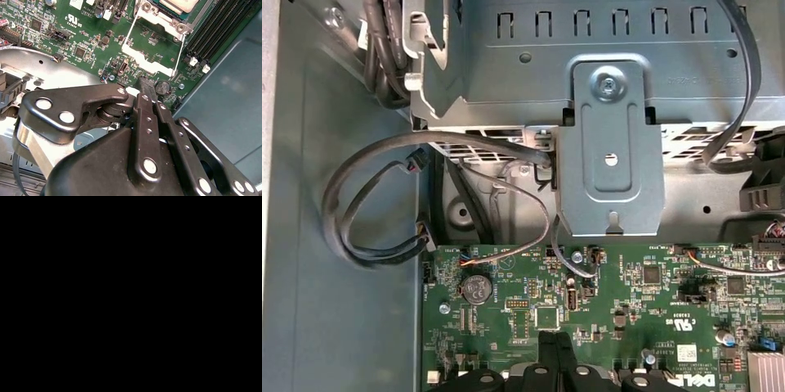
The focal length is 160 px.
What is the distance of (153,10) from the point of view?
17.9 cm

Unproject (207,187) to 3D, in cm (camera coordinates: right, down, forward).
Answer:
(3.1, 3.7, 6.5)

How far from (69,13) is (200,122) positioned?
20.3cm

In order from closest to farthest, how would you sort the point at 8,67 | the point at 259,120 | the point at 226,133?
the point at 259,120 < the point at 226,133 < the point at 8,67

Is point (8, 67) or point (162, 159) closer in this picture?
point (162, 159)

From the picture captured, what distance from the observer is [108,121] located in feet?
0.366

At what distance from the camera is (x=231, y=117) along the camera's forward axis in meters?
0.160

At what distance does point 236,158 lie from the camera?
0.453ft

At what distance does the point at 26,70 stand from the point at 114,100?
0.203 m

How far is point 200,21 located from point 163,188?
0.188 m

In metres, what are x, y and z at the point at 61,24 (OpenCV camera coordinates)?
(-0.083, -0.088, 0.192)

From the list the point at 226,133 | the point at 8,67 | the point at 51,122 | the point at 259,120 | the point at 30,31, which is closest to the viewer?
the point at 51,122

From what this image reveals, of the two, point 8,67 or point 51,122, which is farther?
point 8,67

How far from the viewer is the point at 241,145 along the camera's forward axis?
13.8 centimetres

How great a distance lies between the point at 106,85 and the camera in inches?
4.43

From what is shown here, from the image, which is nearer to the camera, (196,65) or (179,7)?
(179,7)

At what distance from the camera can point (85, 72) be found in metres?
0.242

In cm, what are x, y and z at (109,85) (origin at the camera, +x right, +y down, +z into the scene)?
(-1.5, -0.9, 11.6)

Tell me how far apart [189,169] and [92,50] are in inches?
7.22

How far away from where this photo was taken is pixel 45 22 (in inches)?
7.54

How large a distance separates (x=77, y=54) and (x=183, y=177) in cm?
19.2

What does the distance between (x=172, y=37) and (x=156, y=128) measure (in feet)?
0.483

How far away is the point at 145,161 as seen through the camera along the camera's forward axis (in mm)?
64
